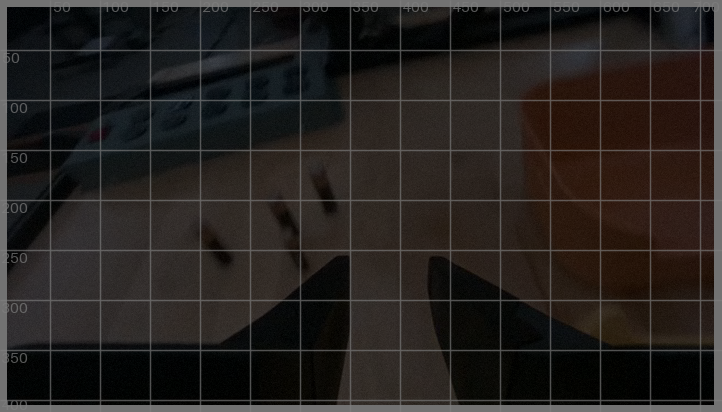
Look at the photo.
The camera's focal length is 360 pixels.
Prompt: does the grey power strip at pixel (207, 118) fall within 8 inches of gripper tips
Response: No

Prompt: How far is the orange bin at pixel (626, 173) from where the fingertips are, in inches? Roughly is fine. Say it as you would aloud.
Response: Eleven inches

